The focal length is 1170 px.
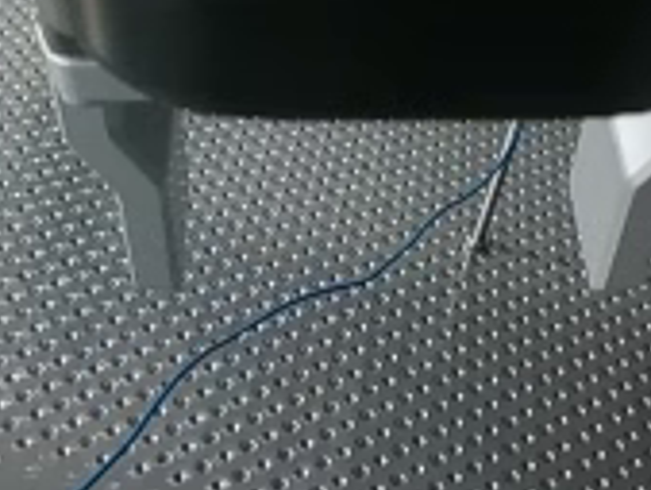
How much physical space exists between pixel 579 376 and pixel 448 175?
20.1 cm

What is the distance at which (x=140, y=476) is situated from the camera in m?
0.581

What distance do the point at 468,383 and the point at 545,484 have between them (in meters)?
0.076

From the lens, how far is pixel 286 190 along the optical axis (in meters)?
0.791

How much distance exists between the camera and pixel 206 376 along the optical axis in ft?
2.108

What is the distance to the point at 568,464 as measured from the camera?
642 mm

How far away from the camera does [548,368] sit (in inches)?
27.63

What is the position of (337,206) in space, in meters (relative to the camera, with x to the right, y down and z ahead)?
(0.008, -0.026, 0.789)

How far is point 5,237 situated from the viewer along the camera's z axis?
700 millimetres

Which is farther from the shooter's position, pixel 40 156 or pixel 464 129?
pixel 464 129

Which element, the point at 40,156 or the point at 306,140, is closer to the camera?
the point at 40,156

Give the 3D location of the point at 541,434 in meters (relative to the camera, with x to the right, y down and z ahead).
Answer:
(0.120, 0.105, 0.658)

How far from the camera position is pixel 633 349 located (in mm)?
731

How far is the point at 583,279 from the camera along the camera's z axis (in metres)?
0.775

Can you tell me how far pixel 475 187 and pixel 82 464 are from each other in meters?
0.375

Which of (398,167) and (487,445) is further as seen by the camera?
(398,167)

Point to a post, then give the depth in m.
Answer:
[494, 202], 0.769 m

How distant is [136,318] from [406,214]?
0.217 metres

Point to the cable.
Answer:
[233, 333]
